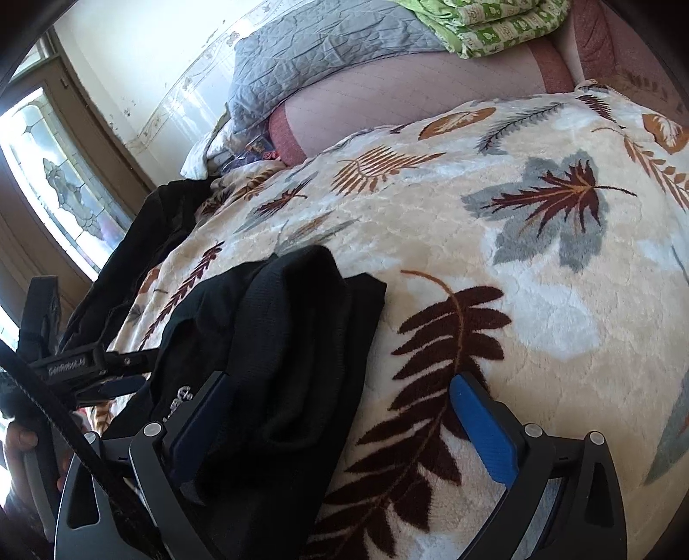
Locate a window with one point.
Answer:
(55, 181)

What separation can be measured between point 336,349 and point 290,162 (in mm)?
658

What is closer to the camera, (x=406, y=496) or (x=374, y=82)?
(x=406, y=496)

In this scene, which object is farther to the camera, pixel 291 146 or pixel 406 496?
pixel 291 146

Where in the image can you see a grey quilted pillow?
(318, 47)

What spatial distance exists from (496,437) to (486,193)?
18.9 centimetres

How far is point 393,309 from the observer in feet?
0.50

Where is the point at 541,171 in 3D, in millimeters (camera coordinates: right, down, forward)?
(177, -110, 162)

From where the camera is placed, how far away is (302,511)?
83 mm

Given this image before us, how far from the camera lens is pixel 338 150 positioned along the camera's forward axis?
471 mm

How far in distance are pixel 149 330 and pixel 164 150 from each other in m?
1.18

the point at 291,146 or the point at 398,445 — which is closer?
the point at 398,445

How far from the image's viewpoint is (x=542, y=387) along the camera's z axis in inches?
3.19

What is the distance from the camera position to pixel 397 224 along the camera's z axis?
209 millimetres

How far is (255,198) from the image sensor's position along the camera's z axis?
52.9 centimetres

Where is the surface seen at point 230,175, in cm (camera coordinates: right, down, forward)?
(-32.9, -36.4, 68.3)

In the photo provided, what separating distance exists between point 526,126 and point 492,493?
37.1 centimetres

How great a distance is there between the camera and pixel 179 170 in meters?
1.06

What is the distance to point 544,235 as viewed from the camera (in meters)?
0.13
